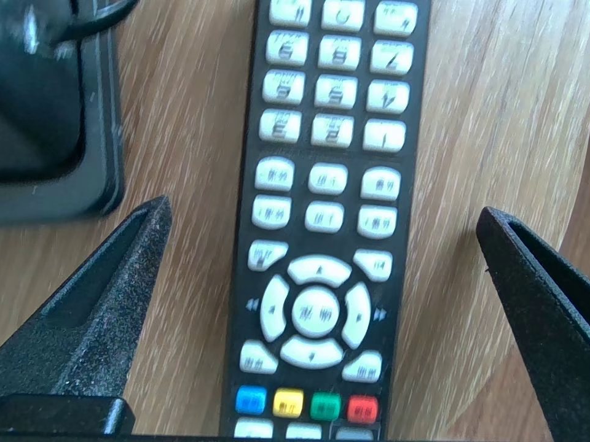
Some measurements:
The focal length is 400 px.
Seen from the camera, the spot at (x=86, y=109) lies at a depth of 0.097 m.
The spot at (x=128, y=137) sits 0.127 m from the camera.
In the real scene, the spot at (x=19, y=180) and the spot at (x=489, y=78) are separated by 0.139 m, point to point.
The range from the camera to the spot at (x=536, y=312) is 0.092 m.
